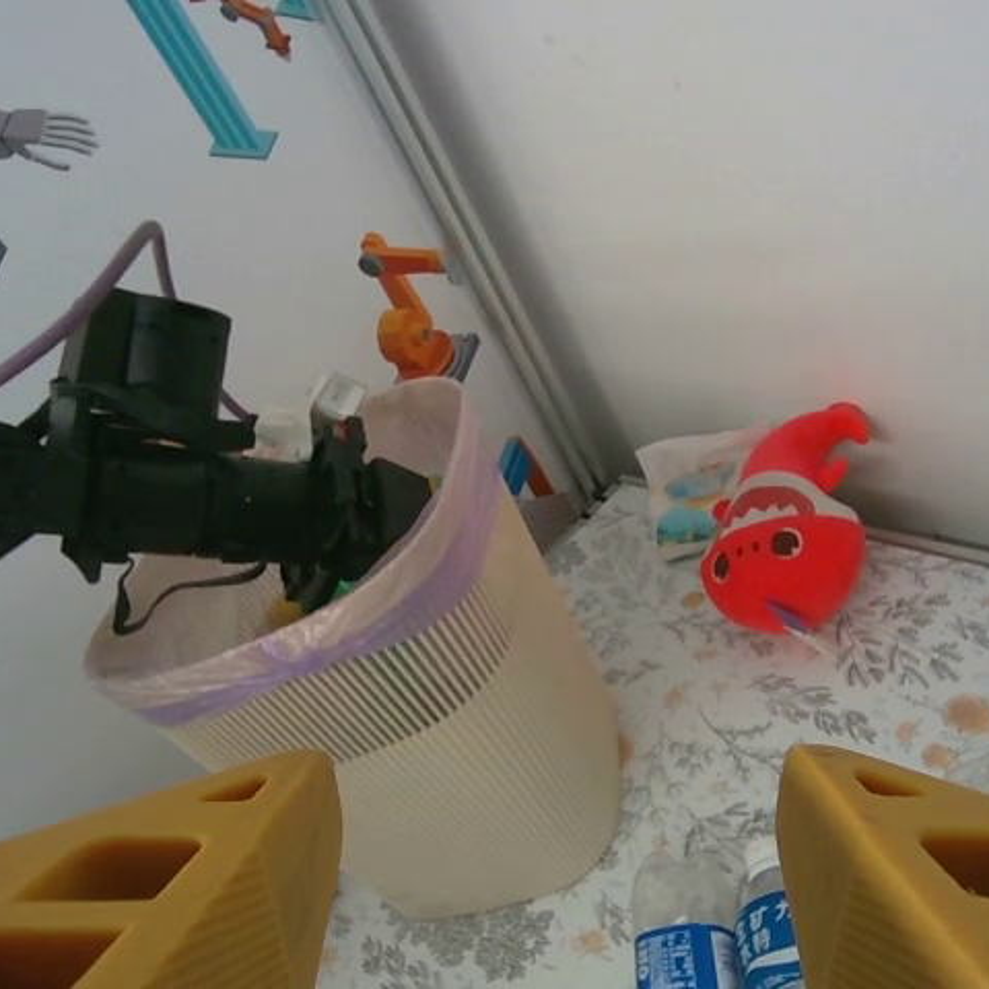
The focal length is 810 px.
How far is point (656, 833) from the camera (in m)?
0.563
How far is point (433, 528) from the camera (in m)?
0.410
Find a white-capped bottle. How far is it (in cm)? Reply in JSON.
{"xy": [683, 905], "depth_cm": 46.1}
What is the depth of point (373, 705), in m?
0.427
